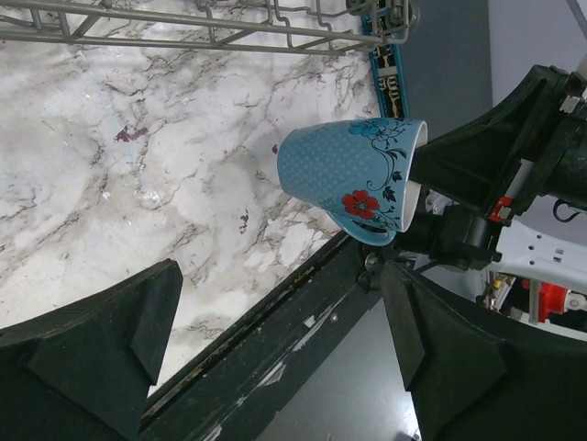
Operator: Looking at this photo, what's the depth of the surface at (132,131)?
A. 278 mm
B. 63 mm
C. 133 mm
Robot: A
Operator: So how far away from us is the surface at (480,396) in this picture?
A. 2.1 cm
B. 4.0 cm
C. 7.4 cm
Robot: C
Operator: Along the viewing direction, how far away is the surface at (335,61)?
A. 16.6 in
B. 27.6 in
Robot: A
